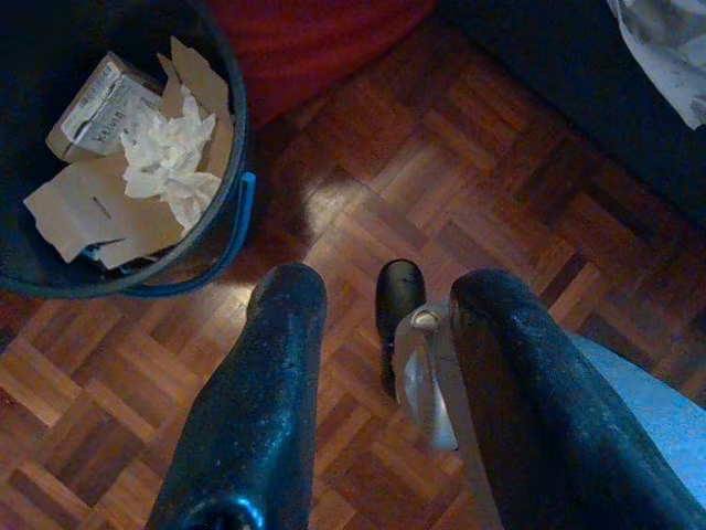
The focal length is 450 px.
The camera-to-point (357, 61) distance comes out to 606 millimetres.
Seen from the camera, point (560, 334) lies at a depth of 72 millimetres.
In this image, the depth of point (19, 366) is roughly 661 millimetres.
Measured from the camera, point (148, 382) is 654 millimetres away.
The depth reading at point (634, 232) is 637 millimetres.
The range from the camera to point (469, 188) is 642 millimetres.
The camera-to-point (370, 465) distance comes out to 638 millimetres.
